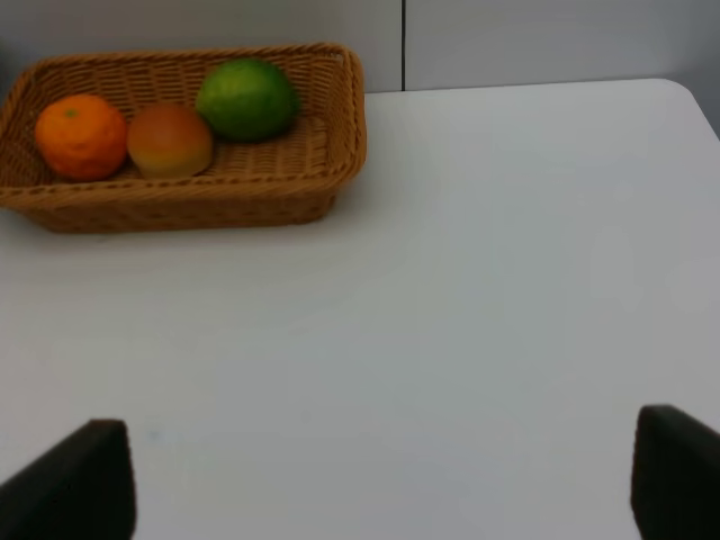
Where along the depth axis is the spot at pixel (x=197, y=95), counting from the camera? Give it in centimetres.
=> 61.9 centimetres
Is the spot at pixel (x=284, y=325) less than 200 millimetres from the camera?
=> nope
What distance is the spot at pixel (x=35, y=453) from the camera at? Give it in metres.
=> 0.420 metres
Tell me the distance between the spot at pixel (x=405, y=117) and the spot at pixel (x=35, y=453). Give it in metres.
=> 0.413 metres
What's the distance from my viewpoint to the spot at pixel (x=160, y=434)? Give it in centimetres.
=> 42.3 centimetres
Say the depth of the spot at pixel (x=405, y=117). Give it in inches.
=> 25.0 inches
